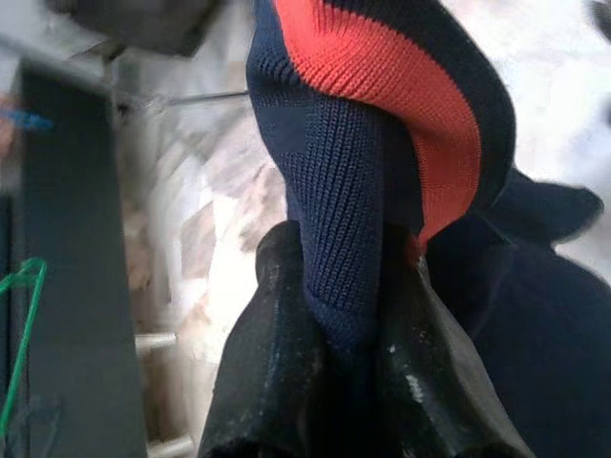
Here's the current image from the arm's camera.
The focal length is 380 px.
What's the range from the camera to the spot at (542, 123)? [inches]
28.1 in or so.

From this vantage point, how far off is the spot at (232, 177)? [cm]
Somewhere near 130.7 cm.

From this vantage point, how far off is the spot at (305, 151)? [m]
Estimated at 0.063 m.

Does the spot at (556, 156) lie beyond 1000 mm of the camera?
No

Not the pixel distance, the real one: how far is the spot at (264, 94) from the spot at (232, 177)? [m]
It comes to 1.275 m.

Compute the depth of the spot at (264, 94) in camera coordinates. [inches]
2.6 in, roughly.

